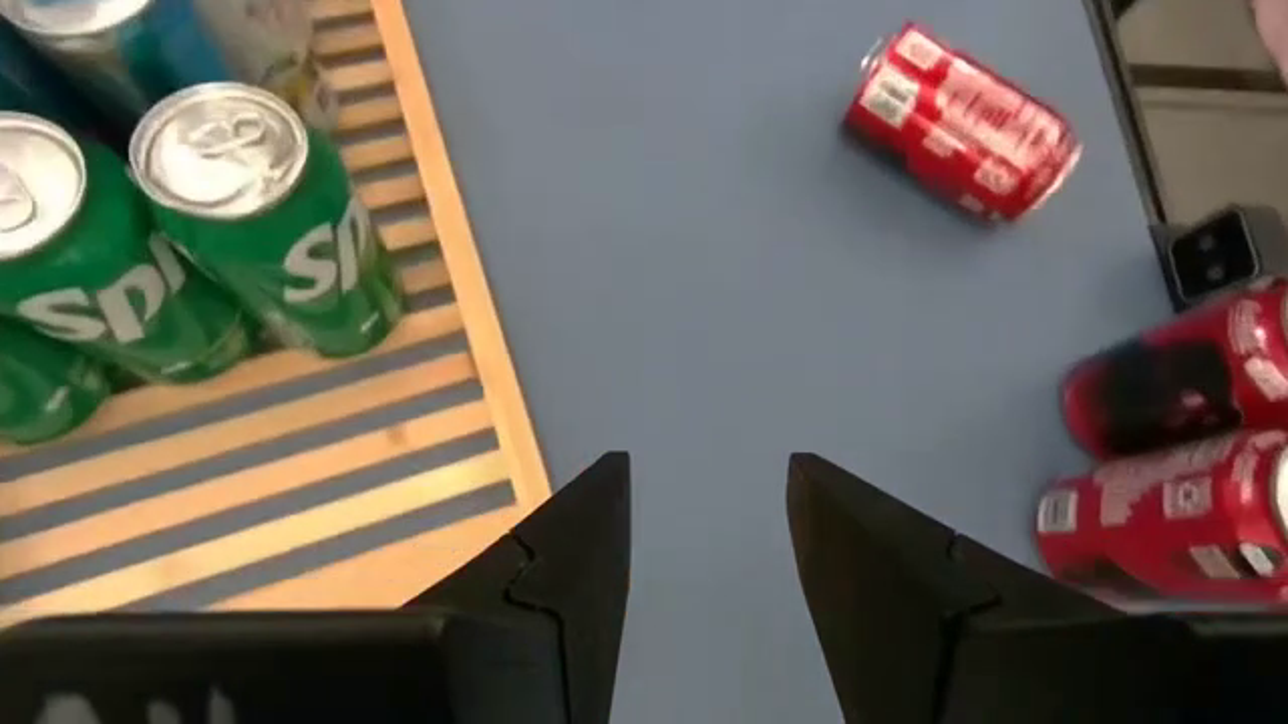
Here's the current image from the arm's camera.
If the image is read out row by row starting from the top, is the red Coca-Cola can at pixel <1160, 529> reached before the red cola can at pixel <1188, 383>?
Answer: No
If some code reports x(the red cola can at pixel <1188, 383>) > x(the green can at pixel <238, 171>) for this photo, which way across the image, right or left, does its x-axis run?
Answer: Right
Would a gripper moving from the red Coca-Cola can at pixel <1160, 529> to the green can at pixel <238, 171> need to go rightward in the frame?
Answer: No
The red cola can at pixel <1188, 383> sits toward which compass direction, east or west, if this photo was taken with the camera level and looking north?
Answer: East
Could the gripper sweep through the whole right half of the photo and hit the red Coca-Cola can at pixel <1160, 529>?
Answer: Yes
